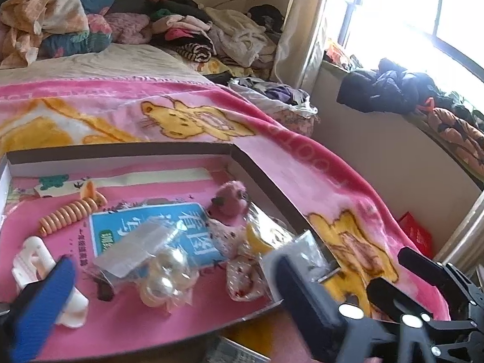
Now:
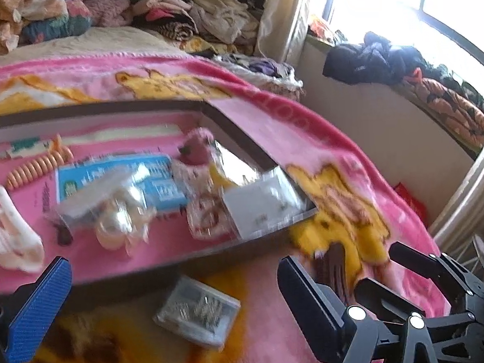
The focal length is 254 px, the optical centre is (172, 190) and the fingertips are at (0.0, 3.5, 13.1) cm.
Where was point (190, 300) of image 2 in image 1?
[228, 357]
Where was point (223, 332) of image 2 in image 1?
out of view
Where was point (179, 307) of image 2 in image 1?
out of view
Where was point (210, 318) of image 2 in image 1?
out of view
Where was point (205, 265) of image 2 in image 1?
[242, 326]
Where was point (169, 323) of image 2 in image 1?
out of view
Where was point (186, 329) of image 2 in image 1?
out of view
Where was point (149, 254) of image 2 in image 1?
[189, 314]
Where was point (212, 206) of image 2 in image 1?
[248, 268]
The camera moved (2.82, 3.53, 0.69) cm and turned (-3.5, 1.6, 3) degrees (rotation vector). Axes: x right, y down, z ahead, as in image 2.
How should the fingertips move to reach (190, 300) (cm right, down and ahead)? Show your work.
Match in image 1: (228, 357)
Lens distortion: too large to triangulate
Depth by eye ~ 13.6 cm
Right of the camera ~ 1.0 cm
Down from the camera ~ 6.3 cm
Offset = (right, down, depth) - fingertips = (1.0, 6.3, 13.6) - (0.0, 3.5, 13.1) = (1.0, 2.8, 0.5) cm
If I closed now, would that point be between the fingertips? no
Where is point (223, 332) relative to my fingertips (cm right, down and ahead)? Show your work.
Match in image 1: out of view, so can't triangulate
Depth by eye ~ 12.8 cm
Right of the camera ~ 2.9 cm
Down from the camera ~ 8.2 cm
Offset = (right, down, depth) - fingertips = (2.9, 8.2, 12.8) - (0.0, 3.5, 13.1) = (2.9, 4.7, -0.3) cm
If I closed now, would that point be between the fingertips? no
